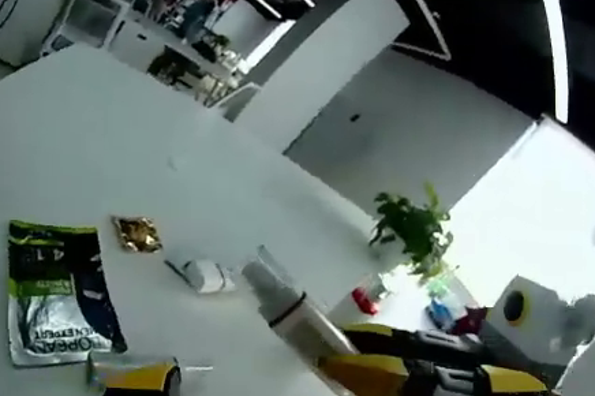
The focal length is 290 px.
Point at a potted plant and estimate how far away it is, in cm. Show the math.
Pixel: (411, 227)
Edge pixels: (401, 196), (419, 275)
Size in the image = √((419 - 401)² + (275 - 196)²) = 81 px
Real size ≈ 32.2 cm
Depth = focal length × real size / size in the image = 290 × 32.2 / 81 = 115.3 cm
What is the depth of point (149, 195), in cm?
38.8
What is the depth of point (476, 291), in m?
2.282
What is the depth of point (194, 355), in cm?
26.5
